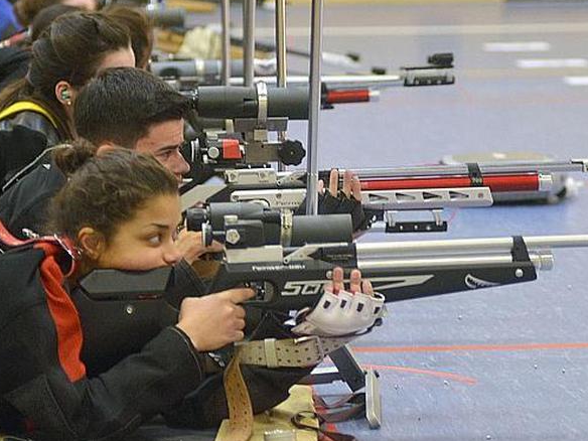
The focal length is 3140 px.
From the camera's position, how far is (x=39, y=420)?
21.0 ft

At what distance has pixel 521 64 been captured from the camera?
72.6 feet

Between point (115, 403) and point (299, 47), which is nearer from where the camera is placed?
point (115, 403)

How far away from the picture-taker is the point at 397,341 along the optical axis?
877cm

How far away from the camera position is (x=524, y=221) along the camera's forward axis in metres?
12.0

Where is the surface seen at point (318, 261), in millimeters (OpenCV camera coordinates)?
(49, 82, 6274)

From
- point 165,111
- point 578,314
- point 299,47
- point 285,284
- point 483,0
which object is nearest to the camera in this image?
point 285,284

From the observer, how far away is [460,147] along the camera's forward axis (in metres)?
15.2

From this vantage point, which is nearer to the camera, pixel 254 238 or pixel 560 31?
pixel 254 238

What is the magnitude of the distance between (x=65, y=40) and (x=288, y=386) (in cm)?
188

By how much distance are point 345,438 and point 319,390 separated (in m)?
0.92

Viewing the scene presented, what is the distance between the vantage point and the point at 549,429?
7.07 metres

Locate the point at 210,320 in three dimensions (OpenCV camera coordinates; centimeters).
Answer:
(-17, 20, 639)

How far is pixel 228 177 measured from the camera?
816cm

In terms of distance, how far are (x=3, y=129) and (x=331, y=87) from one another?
2913 mm

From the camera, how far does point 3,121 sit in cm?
860

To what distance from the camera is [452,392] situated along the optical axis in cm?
770

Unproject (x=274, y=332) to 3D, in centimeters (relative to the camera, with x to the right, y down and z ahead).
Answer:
(-4, 24, 680)

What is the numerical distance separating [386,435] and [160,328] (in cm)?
65

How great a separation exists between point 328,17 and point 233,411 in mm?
22051

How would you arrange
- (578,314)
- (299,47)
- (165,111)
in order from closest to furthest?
(165,111)
(578,314)
(299,47)

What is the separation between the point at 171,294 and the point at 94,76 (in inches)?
72.9

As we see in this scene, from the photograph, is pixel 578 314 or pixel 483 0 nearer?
pixel 578 314
